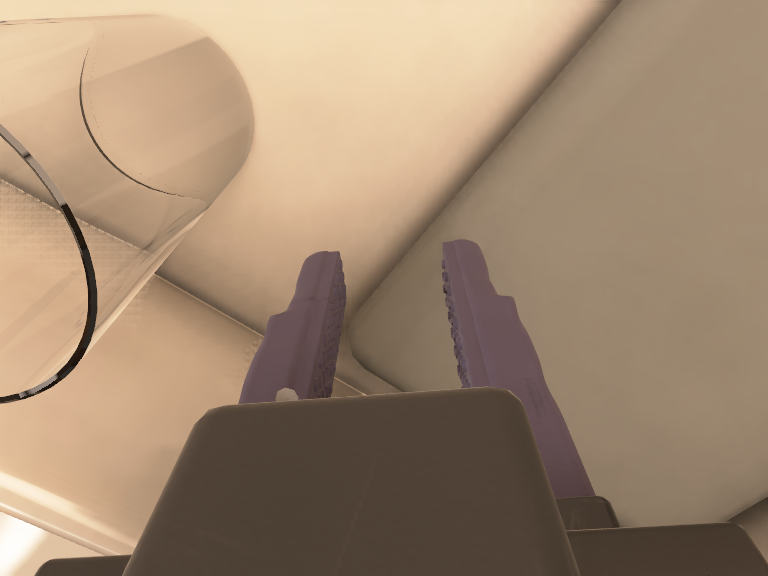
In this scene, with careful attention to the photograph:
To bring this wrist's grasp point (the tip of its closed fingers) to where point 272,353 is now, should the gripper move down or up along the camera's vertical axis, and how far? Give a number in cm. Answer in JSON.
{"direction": "down", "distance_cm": 2.0}

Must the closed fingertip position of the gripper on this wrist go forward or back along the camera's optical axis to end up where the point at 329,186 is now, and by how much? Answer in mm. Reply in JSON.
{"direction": "forward", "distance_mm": 59}

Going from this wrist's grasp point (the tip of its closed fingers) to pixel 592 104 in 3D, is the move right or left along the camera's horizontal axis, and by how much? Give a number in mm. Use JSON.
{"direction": "right", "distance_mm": 65}

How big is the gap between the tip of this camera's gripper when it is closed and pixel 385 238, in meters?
0.071

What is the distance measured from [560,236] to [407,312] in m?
0.065

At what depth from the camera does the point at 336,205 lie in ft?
0.758

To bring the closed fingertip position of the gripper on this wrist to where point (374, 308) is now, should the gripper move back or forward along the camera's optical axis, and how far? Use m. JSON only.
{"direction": "forward", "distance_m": 0.057}

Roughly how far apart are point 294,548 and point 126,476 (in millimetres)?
159

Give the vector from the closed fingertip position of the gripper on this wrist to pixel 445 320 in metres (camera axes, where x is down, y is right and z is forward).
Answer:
(0.019, 0.022, 0.047)

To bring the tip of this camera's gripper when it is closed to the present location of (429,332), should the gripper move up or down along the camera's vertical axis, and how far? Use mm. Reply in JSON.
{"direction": "down", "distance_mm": 24}

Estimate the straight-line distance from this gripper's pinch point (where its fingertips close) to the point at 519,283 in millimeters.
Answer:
62

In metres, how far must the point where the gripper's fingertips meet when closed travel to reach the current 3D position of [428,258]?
0.044

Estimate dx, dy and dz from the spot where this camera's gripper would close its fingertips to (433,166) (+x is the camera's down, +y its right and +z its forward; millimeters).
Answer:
(-44, 17, 52)

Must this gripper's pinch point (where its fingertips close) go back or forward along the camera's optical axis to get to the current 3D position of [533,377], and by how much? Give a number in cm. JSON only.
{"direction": "back", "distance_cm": 6.8}

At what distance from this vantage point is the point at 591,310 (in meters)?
0.210

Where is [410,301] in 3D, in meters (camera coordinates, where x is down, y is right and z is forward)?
(0.005, 0.011, 0.214)

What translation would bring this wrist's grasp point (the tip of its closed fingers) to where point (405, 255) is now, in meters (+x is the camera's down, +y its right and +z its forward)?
(-0.008, 0.006, 0.054)

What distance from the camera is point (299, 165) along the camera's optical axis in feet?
0.733

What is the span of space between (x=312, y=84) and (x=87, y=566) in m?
0.183

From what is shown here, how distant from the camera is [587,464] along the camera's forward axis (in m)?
0.251
